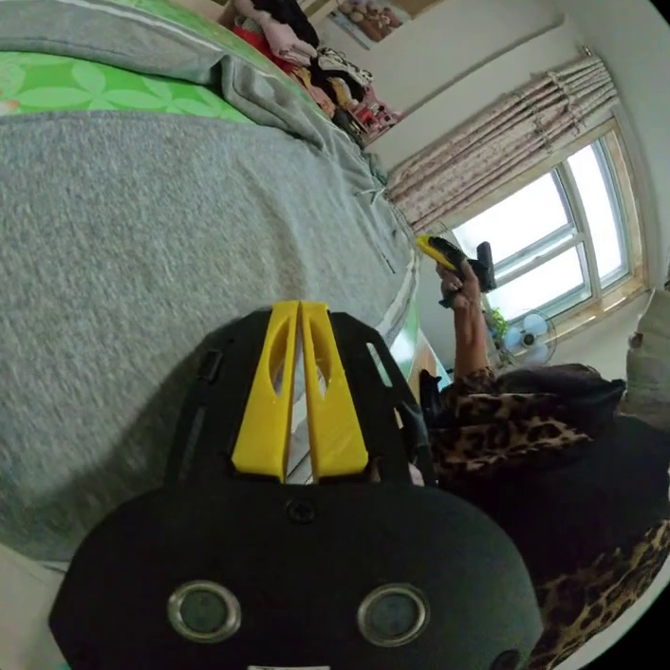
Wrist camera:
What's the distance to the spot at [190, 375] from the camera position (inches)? The spot at [190, 375] sits about 5.6 in away.
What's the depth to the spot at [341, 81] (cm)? I'd say 138.0 cm.
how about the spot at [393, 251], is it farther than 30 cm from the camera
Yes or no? yes
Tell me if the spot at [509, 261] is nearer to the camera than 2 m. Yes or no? no
